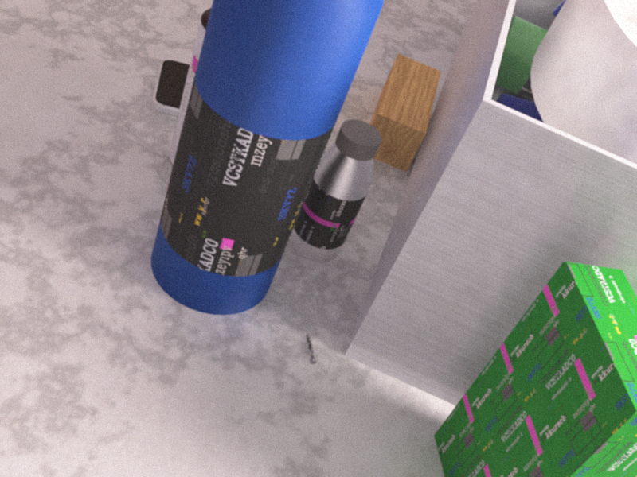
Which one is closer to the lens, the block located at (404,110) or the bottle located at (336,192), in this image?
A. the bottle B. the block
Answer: A
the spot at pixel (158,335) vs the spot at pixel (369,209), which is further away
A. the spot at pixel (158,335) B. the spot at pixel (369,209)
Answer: B
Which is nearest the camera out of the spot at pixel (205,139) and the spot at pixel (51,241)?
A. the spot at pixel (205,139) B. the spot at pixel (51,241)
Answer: A
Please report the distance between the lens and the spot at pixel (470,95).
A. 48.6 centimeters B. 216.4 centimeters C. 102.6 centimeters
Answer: A
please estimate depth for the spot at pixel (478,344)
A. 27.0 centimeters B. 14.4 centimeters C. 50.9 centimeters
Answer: C
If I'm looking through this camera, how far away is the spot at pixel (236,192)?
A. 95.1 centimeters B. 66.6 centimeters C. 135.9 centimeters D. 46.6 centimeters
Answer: D
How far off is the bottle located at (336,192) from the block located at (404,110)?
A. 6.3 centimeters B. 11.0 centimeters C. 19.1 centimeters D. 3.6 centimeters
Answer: C
